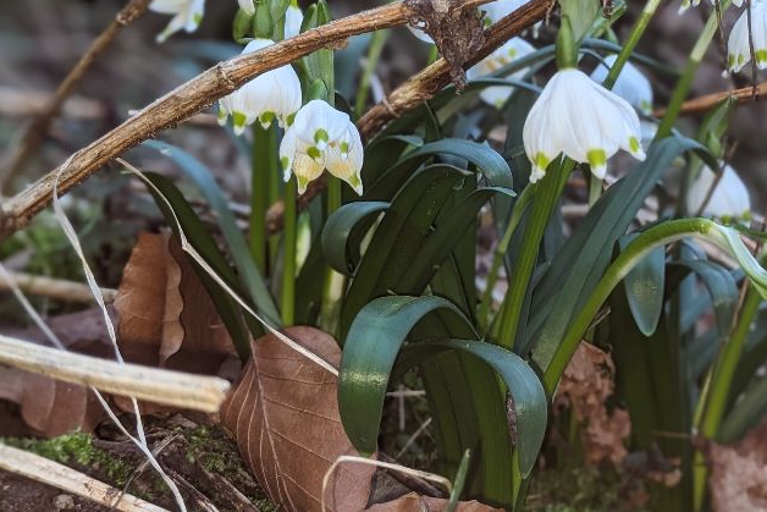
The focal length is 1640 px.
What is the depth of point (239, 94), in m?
0.347
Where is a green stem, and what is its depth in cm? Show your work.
Pixel: (290, 254)
Edges: (287, 325), (292, 181)
Apparent size = √((292 - 287)² + (325 - 181)²) = 144 px
True size ≈ 3.4 cm
Distance from the camera = focal length · true size / apparent size = 1640 · 3.4 / 144 = 38.7 cm
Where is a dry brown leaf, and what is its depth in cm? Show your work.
Pixel: (428, 505)
Edges: (367, 507), (500, 508)
Apparent size = √((500 - 367)² + (508 - 507)²) = 133 px
True size ≈ 2.9 cm
Distance from the camera = focal length · true size / apparent size = 1640 · 2.9 / 133 = 35.8 cm
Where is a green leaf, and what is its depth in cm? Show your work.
Pixel: (226, 229)
Edges: (160, 141), (280, 324)
Apparent size = √((280 - 160)² + (324 - 141)²) = 219 px
True size ≈ 5.3 cm
Distance from the camera = focal length · true size / apparent size = 1640 · 5.3 / 219 = 39.7 cm
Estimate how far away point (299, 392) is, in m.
0.363
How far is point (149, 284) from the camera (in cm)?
38.8
